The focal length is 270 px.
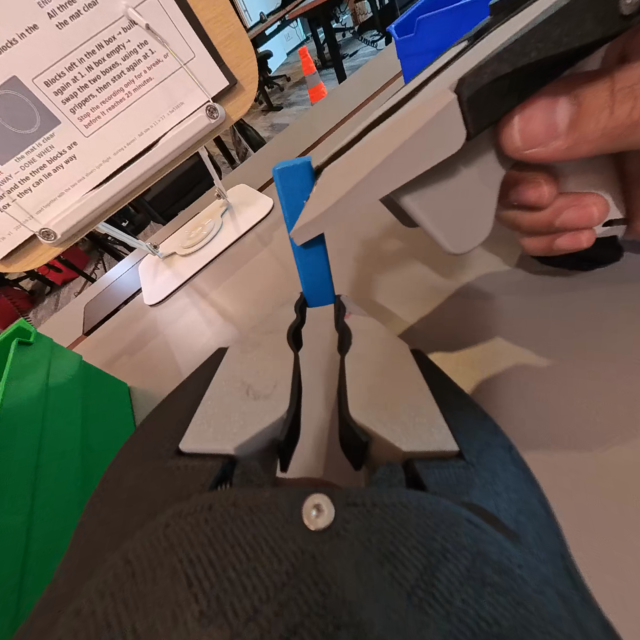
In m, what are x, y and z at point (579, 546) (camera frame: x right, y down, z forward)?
(0.101, 0.088, 0.105)

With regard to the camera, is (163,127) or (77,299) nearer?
(163,127)

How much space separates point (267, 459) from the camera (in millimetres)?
71

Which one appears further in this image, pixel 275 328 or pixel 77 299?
pixel 77 299

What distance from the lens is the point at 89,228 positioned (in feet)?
0.90

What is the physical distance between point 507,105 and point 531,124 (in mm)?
12

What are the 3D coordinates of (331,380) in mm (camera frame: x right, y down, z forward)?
(8, 43, 191)

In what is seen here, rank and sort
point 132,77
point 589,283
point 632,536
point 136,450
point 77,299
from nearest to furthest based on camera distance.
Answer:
1. point 136,450
2. point 632,536
3. point 589,283
4. point 132,77
5. point 77,299

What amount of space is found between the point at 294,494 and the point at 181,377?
245 mm

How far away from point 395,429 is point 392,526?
23 millimetres

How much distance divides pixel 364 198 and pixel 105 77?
0.30 metres

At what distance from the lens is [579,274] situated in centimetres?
16.2

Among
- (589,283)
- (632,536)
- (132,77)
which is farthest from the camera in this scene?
(132,77)

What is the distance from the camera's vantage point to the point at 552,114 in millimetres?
79

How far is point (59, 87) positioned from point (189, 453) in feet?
1.12

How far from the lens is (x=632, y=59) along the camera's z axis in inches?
3.54

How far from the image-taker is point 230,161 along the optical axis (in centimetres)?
241.0

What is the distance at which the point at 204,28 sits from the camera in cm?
25.4

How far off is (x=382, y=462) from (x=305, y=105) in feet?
13.79

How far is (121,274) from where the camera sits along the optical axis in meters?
0.48

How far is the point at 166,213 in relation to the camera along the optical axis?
171.0cm

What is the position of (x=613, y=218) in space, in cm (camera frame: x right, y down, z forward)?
(13.5, -4.7, 12.5)

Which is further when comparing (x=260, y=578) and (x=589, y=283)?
(x=589, y=283)
